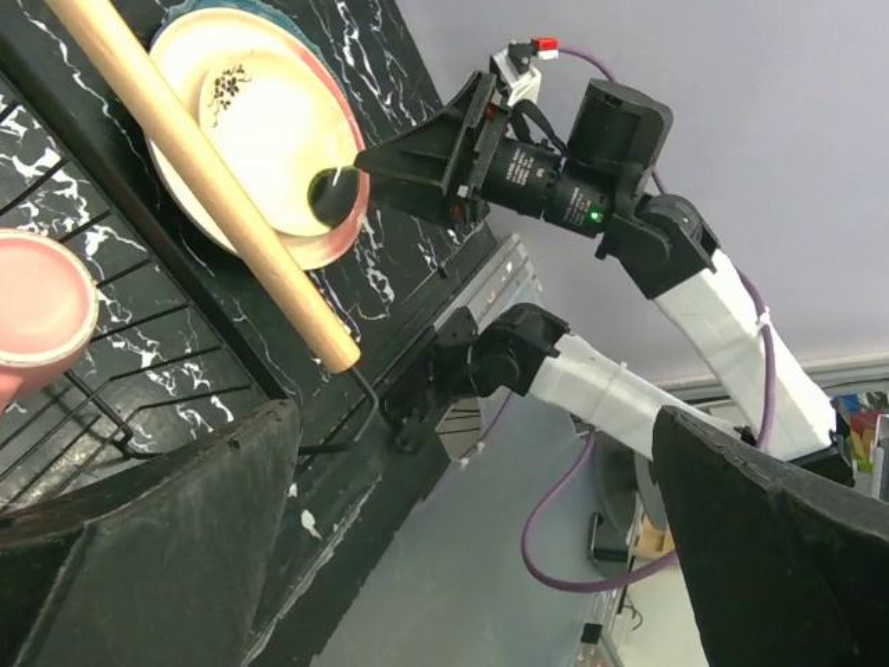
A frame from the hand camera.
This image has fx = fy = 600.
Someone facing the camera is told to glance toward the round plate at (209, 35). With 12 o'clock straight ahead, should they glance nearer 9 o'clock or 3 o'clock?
3 o'clock

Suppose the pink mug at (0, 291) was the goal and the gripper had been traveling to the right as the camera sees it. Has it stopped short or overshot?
overshot

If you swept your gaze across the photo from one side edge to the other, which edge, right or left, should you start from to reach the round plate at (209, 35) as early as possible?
left

